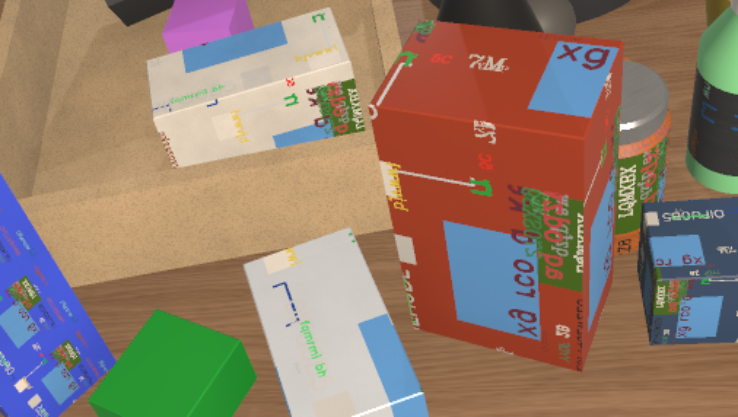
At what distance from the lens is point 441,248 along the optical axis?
1.623 feet

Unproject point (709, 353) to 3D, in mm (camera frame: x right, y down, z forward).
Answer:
(180, 77, 524)

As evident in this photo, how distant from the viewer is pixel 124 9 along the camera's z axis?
74.4 centimetres

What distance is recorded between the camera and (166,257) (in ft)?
2.020

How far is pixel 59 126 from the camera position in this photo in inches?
29.30

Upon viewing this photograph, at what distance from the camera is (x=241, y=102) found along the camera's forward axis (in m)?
0.621

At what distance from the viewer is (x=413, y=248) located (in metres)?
0.504

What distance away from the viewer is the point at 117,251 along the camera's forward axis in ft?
1.990

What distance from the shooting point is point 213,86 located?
624 millimetres

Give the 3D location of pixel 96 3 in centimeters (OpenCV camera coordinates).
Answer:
(-24.8, -18.7, 85.8)

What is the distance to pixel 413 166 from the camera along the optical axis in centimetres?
45.6

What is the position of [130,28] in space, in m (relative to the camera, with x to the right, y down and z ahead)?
(-0.208, -0.157, 0.821)
